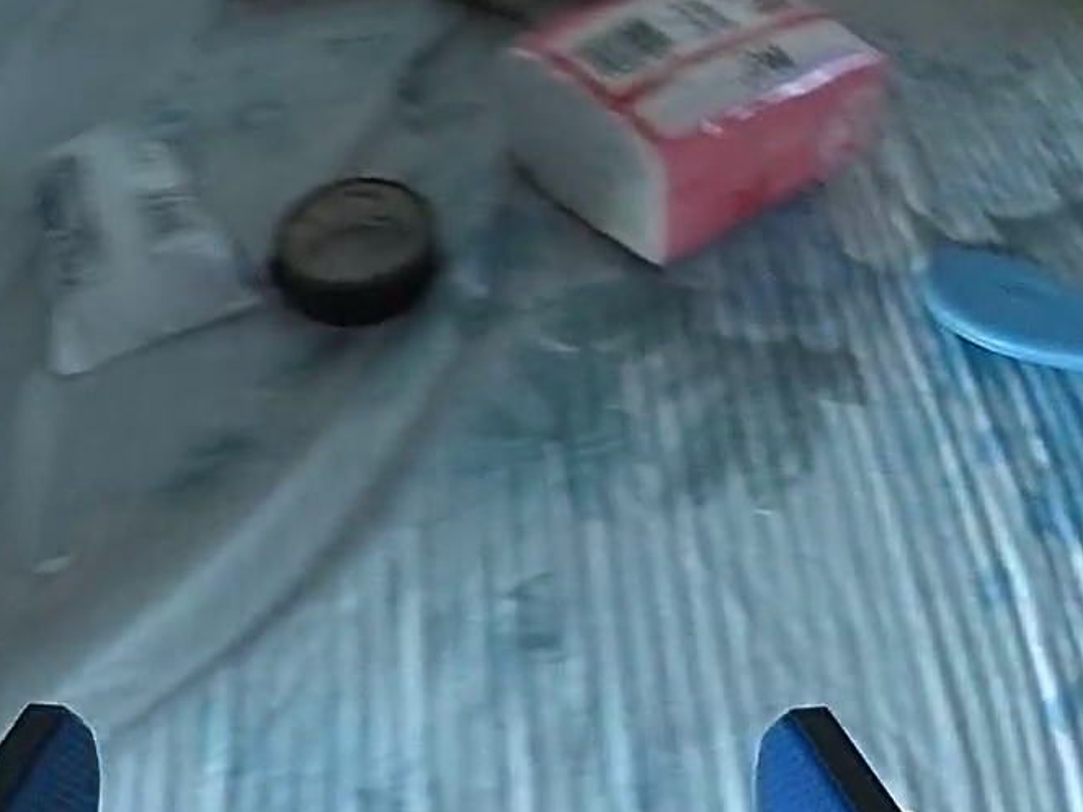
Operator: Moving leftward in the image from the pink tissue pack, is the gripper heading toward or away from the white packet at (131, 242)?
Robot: Toward
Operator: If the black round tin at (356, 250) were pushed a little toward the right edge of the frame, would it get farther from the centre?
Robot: No
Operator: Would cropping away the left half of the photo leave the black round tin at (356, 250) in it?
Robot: No
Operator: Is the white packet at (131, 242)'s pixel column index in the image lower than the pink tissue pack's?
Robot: Yes
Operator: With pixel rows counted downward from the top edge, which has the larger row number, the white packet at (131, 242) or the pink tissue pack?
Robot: The white packet
